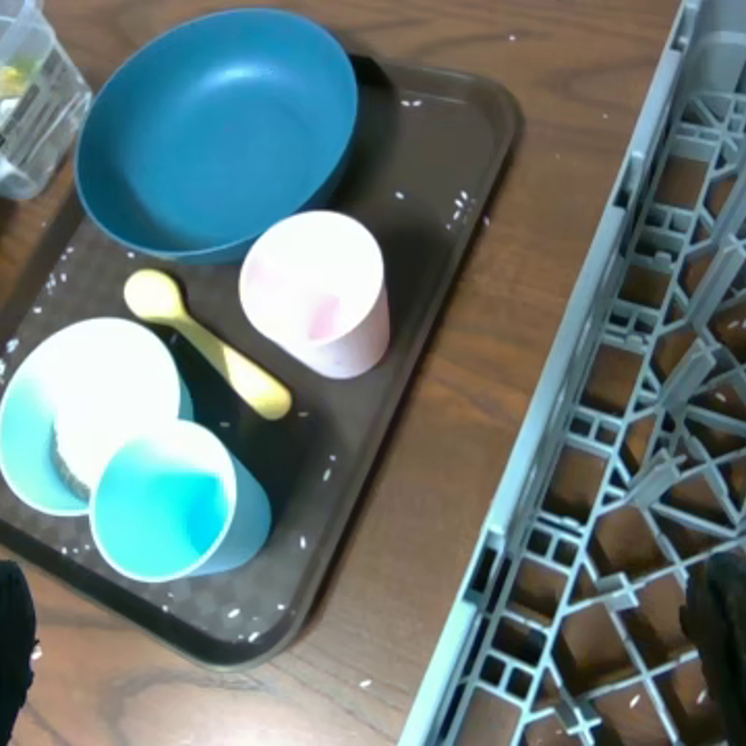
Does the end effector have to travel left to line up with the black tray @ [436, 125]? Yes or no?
No
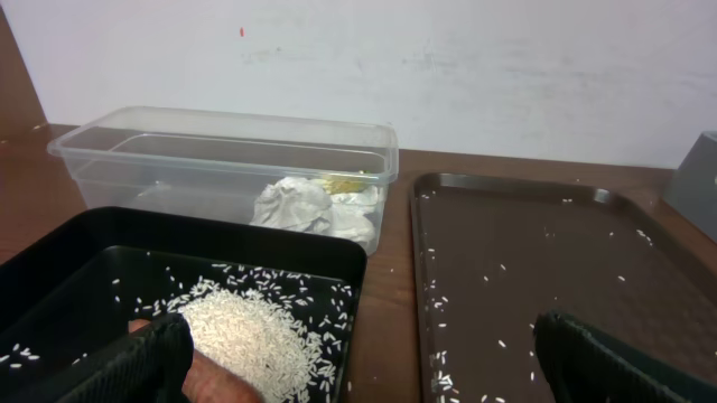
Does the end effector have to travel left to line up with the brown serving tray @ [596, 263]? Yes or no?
No
